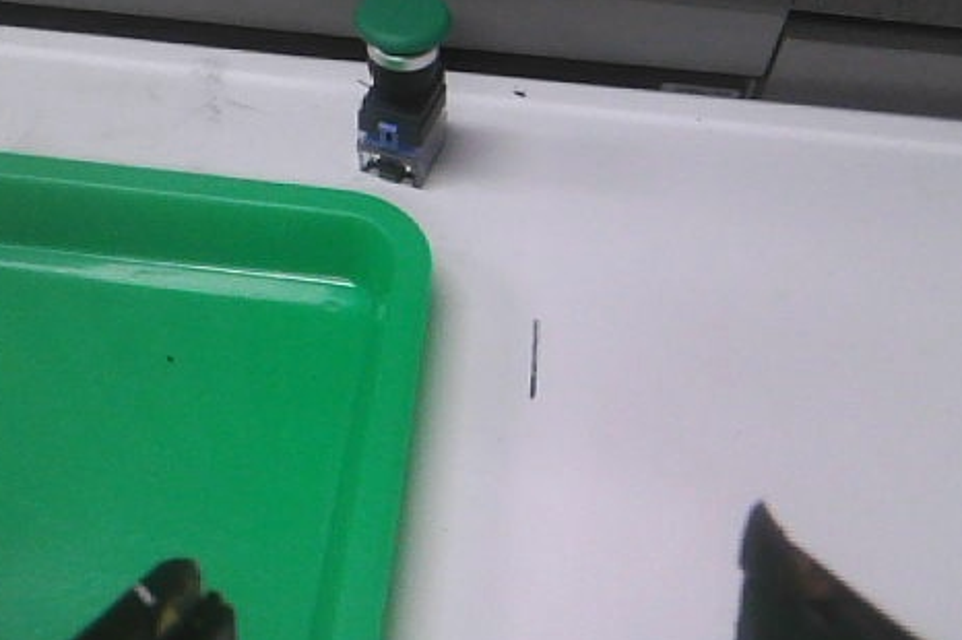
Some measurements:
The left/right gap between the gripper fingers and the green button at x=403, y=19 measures 0.03 m to the left.
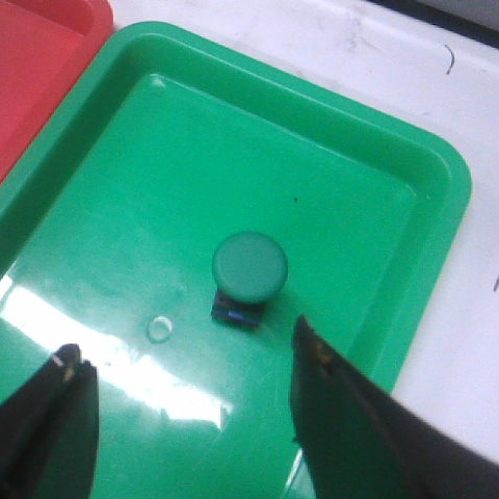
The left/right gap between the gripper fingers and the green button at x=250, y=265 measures 0.03 m to the right.
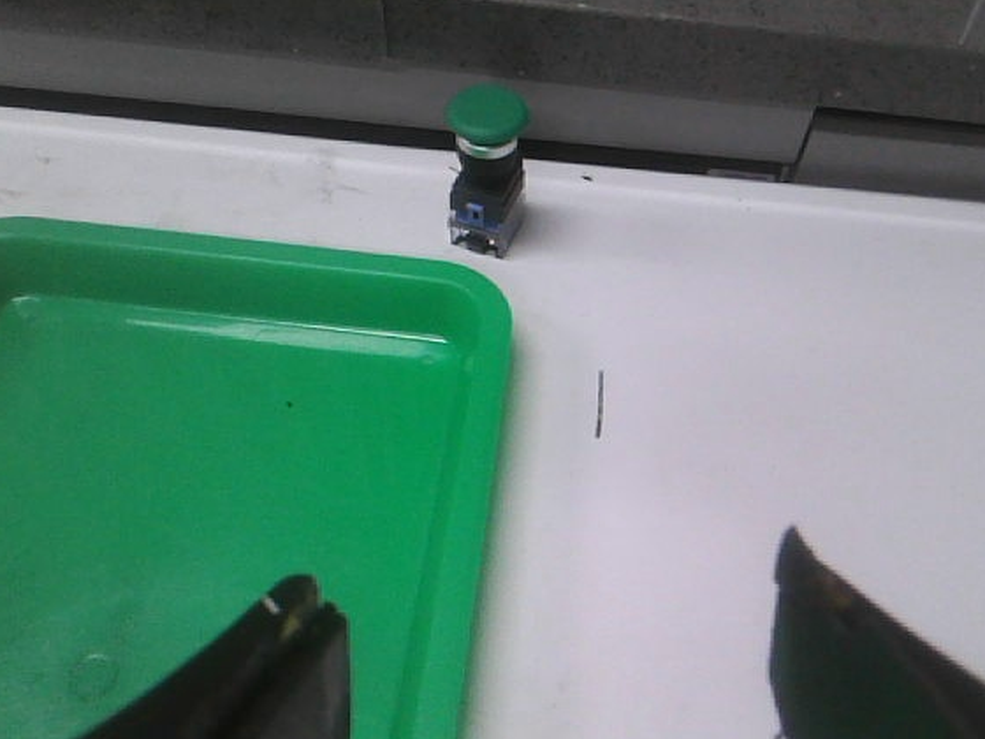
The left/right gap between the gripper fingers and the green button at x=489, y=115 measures 0.03 m to the left.
